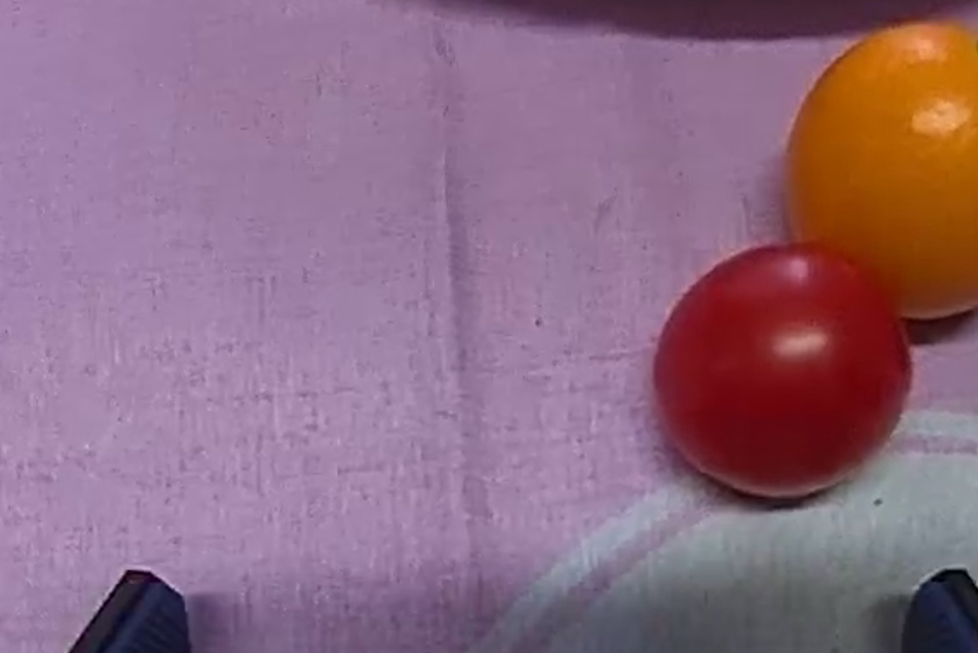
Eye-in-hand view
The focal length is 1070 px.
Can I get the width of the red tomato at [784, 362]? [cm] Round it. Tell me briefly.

In reality, the red tomato at [784, 362] is 3cm wide.

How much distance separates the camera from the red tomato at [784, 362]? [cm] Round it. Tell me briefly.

From where the picture was taken, the red tomato at [784, 362] is about 11cm away.

